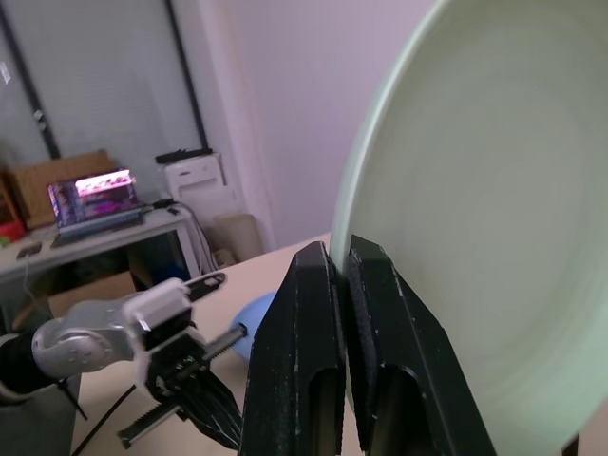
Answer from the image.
depth at pixel 435,335: 2.6 inches
farther from lens, pixel 588,152 or pixel 282,319: pixel 588,152
pixel 432,341 depth estimate: 2.5 inches
pixel 127,306 z-depth: 10.6 inches
pixel 498,323 or pixel 266,332 in front: pixel 266,332
